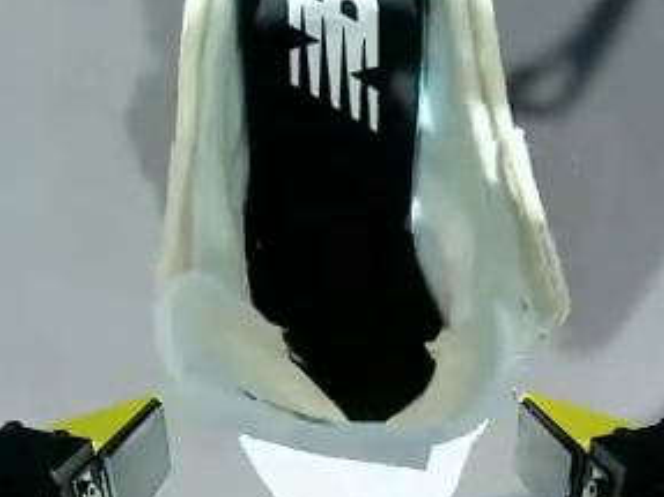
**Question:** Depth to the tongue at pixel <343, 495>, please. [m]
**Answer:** 0.180 metres

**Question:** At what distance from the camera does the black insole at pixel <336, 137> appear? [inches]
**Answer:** 6.3 inches

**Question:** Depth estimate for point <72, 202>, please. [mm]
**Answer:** 206 millimetres

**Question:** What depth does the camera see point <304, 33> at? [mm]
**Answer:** 146 millimetres

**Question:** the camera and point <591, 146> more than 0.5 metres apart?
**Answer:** no

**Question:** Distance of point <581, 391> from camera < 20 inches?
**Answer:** yes

